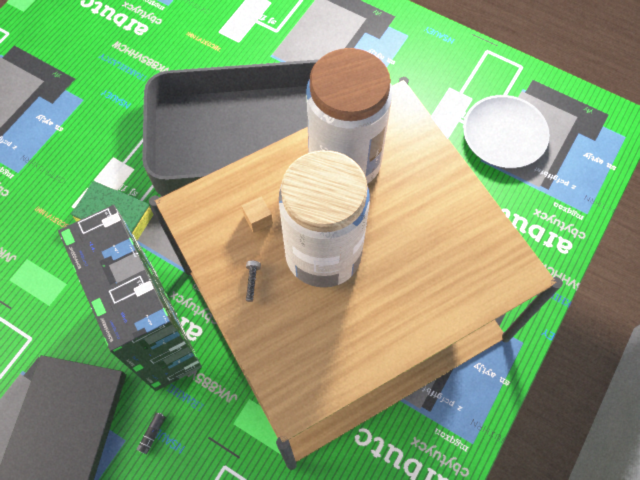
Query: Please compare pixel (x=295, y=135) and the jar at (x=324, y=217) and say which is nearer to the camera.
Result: the jar at (x=324, y=217)
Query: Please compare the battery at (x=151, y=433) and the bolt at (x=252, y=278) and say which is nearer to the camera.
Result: the bolt
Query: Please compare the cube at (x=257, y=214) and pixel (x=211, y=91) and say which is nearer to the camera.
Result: the cube at (x=257, y=214)
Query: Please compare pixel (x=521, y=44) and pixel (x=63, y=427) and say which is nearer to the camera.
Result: pixel (x=63, y=427)
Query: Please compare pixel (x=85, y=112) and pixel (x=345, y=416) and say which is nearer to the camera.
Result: pixel (x=345, y=416)
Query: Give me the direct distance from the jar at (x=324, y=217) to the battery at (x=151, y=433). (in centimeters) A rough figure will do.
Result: approximately 43 cm
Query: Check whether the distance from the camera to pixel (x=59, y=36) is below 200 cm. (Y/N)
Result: Y
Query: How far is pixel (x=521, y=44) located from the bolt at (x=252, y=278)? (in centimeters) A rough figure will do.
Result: approximately 159 cm
